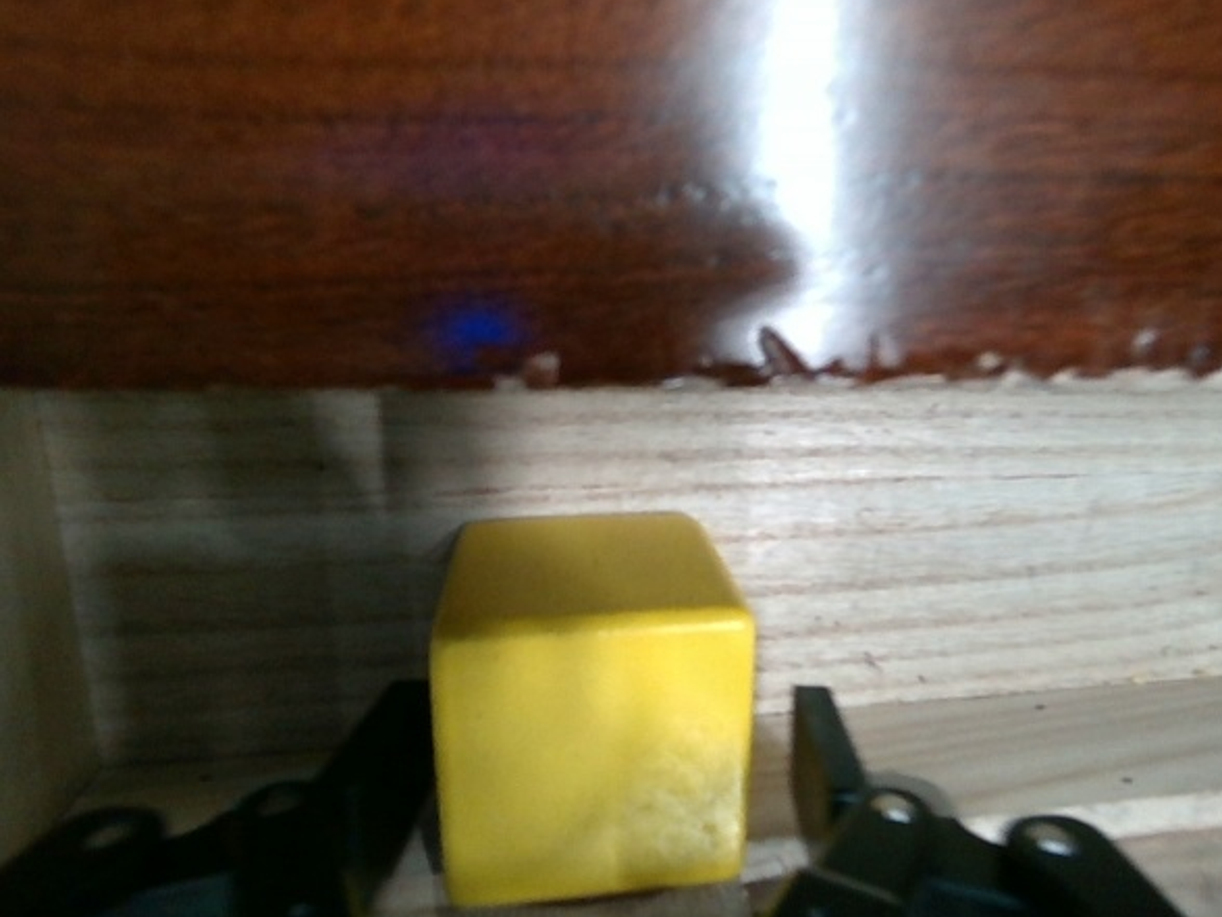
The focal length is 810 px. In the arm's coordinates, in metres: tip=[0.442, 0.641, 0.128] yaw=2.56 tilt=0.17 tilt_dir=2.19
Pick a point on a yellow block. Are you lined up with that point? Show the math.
Yellow block: pixel (595, 726)
Going straight down, the gripper lands at: (617, 720)
Gap right in the picture ≈ -0.006 m
Gap up in the picture ≈ 0.019 m
Picture right, in the arm's axes = (cos(yaw), sin(yaw)) = (cos(2.56), sin(2.56)) = (-0.836, 0.549)
Picture up, in the arm's axes = (-sin(yaw), cos(yaw)) = (-0.549, -0.836)
Move = gap right * picture right + gap up * picture up = -0.006 * (-0.836, 0.549) + 0.019 * (-0.549, -0.836) = (-0.005, -0.019) m
Target = tip + move = (0.442, 0.641) + (-0.005, -0.019) = (0.437, 0.622) m
Length of the move = sqrt((-0.005)^2 + (-0.019)^2) = 0.01965 m
Lined up (within 0.02 m)? 0.01965 < 0.02, so yes
